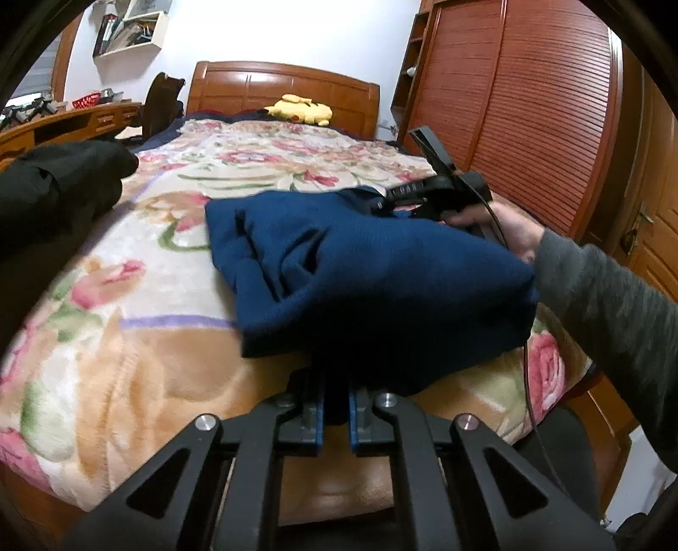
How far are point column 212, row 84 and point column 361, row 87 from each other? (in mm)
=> 1158mm
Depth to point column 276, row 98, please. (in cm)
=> 150.7cm
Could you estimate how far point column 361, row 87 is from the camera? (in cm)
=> 167.0cm
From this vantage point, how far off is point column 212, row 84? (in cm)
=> 130.0cm
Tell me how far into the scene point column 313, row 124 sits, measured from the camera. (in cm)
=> 153.0cm
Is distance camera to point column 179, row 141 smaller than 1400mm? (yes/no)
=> yes
